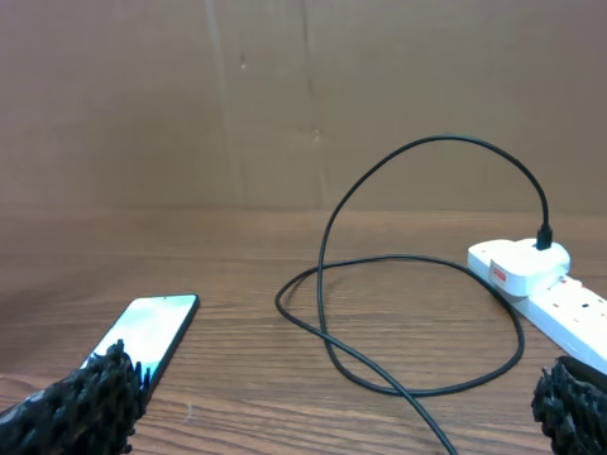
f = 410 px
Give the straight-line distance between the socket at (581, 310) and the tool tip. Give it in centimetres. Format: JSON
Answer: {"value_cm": 32.6}
